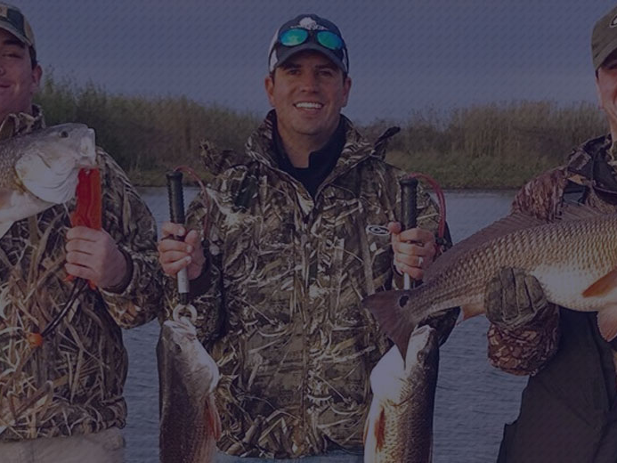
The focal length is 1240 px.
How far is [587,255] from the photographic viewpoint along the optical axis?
3.87 m

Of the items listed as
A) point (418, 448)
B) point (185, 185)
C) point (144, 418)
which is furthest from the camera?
point (185, 185)

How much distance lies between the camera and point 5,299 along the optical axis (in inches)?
169

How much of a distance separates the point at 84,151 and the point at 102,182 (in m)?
0.40

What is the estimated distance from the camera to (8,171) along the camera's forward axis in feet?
13.3

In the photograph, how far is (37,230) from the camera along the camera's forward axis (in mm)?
4386

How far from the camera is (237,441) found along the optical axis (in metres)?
4.38

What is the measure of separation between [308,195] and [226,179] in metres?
0.30

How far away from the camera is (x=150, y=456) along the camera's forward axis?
827cm

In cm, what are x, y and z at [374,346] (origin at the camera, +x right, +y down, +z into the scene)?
(23, 40, 435)

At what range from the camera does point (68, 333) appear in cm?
433

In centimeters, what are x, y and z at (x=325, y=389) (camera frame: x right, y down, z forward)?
(6, 55, 432)

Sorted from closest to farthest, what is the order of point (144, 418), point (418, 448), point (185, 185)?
point (418, 448) → point (144, 418) → point (185, 185)

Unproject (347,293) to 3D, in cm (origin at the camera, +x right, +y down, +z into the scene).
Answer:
(14, 22, 434)

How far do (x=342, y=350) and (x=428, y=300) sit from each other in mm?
457

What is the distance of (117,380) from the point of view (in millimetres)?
4434

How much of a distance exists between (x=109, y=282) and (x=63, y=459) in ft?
2.23

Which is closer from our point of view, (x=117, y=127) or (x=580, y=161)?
(x=580, y=161)

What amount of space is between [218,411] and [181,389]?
0.35 m

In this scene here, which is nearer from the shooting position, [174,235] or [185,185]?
[174,235]

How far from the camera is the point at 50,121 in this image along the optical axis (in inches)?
790

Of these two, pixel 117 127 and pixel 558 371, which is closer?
pixel 558 371

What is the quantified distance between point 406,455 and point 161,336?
35.5 inches
